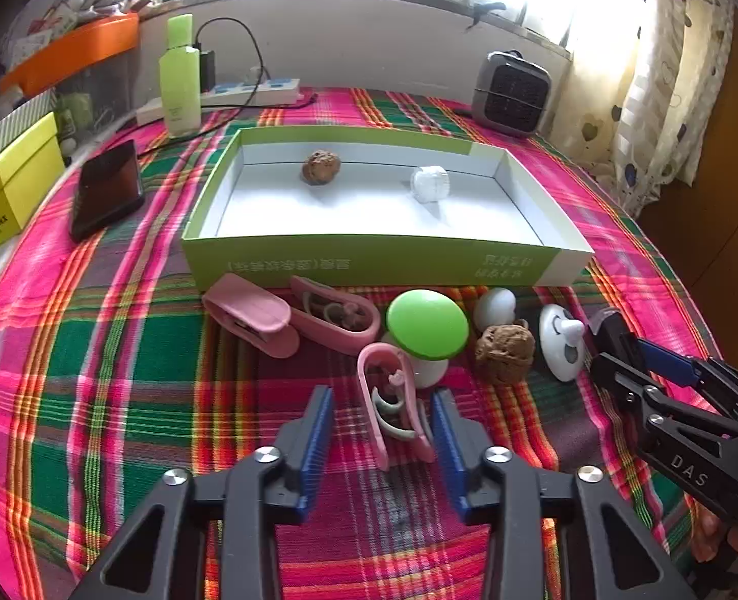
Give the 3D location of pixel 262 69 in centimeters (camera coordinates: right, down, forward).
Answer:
(-15.5, -33.2, 34.2)

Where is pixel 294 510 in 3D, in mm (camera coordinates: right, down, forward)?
(-18, 49, 61)

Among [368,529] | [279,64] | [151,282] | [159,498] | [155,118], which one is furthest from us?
[279,64]

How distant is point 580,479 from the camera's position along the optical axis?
0.058 meters

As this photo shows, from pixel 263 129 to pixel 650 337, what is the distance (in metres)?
0.353

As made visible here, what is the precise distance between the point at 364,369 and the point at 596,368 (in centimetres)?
13.6

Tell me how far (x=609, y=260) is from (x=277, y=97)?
445mm

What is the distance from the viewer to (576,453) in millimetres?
117

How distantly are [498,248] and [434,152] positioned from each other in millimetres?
143

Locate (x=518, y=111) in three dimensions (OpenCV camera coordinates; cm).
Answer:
(22.2, -29.0, 37.5)

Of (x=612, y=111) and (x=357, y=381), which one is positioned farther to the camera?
(x=612, y=111)

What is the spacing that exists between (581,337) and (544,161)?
344 millimetres

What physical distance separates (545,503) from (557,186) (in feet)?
1.202

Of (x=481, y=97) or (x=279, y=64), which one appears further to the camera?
(x=279, y=64)

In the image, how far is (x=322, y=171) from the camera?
0.210 meters

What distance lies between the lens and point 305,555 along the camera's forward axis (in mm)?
84

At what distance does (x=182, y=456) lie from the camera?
100mm

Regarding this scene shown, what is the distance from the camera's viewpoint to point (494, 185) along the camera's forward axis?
26.7 cm

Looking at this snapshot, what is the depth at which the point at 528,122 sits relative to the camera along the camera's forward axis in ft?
1.263

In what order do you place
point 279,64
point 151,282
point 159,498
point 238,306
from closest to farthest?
1. point 159,498
2. point 238,306
3. point 151,282
4. point 279,64

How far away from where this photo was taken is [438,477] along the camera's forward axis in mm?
109

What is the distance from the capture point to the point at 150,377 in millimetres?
118

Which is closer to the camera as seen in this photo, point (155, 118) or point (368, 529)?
point (368, 529)
